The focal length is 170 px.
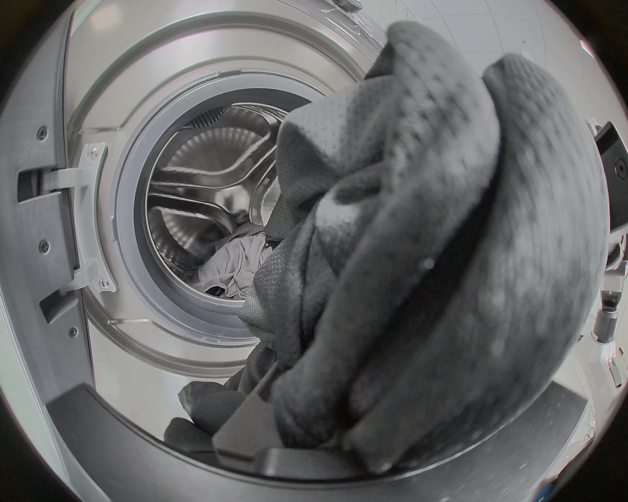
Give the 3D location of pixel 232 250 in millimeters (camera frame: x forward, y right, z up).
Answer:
(295, -148, 1)

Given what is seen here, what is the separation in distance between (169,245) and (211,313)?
279mm

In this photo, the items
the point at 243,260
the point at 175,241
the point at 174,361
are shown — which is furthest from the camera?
the point at 175,241

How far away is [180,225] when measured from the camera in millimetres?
347

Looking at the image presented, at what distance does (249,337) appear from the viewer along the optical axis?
20.8cm

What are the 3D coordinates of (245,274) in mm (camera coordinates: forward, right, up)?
(277, -114, -39)

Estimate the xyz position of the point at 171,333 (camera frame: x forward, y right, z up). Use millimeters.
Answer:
(141, -156, -91)

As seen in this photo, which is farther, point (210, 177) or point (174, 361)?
point (210, 177)

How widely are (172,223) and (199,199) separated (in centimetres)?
8.9

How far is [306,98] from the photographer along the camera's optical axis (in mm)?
139

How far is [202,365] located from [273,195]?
1.345ft

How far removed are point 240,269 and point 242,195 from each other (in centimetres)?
20.4

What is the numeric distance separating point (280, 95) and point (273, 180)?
0.307 metres

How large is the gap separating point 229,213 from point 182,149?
0.625 ft

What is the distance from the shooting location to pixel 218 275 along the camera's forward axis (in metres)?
0.267

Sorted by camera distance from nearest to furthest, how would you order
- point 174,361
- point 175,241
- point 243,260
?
point 174,361 < point 243,260 < point 175,241

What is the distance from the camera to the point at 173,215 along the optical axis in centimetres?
32.5

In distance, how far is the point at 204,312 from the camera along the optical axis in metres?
0.187

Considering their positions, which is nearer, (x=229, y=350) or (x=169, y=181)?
(x=229, y=350)

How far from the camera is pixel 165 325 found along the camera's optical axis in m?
0.135

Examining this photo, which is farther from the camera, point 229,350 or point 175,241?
point 175,241

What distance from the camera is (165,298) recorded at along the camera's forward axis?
0.134m

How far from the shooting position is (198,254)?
0.403 m
